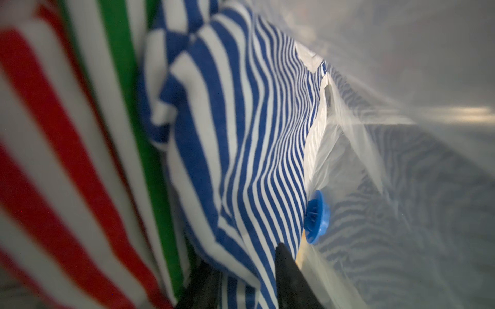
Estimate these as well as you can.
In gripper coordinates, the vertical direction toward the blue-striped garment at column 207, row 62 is up.
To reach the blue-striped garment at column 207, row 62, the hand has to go left.
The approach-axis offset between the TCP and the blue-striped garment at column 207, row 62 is 0.6 cm.
